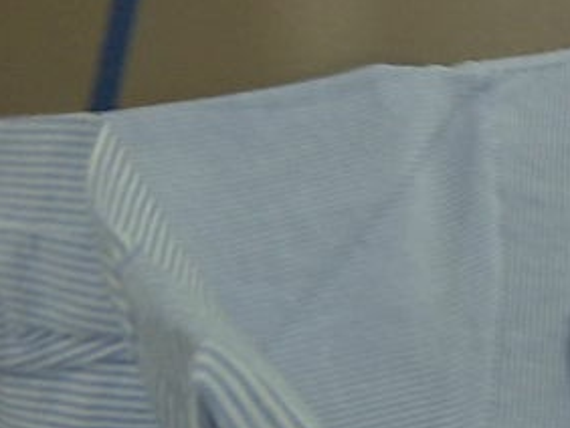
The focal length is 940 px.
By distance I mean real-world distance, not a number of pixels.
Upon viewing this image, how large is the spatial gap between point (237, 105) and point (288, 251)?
0.196ft

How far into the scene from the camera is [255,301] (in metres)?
0.336

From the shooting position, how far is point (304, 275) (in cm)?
34.1

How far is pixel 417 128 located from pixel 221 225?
3.41 inches

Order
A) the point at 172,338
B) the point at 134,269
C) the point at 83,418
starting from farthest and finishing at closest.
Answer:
the point at 83,418
the point at 134,269
the point at 172,338

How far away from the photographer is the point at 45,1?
365 mm

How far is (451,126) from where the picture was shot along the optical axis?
0.370 meters

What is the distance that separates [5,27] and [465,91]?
0.178m

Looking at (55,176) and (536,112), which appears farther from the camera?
(536,112)

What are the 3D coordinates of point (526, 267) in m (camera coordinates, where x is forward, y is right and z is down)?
(0.355, 0.093, 0.021)

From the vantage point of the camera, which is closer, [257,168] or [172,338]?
[172,338]

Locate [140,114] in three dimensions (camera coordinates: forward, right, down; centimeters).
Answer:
(35.2, -5.3, -3.7)

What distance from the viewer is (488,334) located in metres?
0.344

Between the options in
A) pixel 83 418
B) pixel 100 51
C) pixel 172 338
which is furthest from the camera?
pixel 100 51

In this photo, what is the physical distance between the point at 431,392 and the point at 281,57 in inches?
5.59

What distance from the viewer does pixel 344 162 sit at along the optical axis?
357 mm

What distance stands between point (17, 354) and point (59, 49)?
11.4cm

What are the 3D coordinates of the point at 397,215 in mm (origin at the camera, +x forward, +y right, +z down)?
(353, 42, 0)

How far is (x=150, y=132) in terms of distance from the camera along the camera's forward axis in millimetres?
351

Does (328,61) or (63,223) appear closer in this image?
(63,223)

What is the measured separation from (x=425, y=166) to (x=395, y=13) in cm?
7.0

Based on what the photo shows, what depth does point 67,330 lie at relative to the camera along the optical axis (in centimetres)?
32.4

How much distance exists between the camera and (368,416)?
32.7 centimetres
